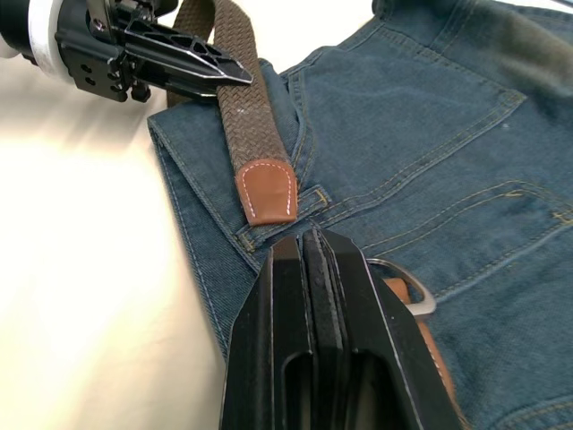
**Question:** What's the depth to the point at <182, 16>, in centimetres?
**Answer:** 23.8cm.

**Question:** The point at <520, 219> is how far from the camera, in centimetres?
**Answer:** 18.6cm.

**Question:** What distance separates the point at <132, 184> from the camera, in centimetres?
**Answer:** 22.8cm.

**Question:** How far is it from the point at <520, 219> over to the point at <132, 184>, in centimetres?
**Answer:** 23.1cm.

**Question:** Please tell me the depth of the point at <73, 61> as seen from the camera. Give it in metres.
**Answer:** 0.186m.

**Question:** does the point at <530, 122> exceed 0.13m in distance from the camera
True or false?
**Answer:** True.

